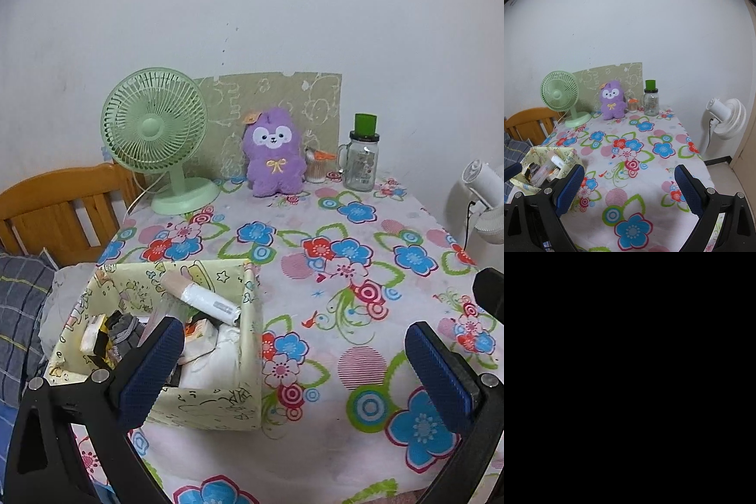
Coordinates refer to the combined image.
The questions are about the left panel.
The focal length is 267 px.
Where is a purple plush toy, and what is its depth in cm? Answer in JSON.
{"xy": [274, 153], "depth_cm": 58.3}
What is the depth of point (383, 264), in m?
0.418
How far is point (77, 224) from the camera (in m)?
0.692
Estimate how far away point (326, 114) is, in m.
0.654
